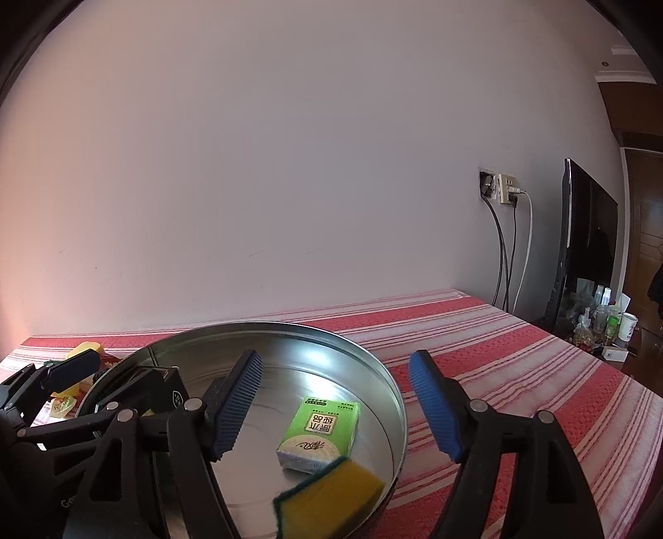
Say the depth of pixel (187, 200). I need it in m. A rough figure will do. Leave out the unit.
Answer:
0.40
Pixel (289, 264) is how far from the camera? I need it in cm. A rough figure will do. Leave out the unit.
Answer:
49
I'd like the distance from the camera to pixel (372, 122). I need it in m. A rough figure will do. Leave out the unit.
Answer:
0.47
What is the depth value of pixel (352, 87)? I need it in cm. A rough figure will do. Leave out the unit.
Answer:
43
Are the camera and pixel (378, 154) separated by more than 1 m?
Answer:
no
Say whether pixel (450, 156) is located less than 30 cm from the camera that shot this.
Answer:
no
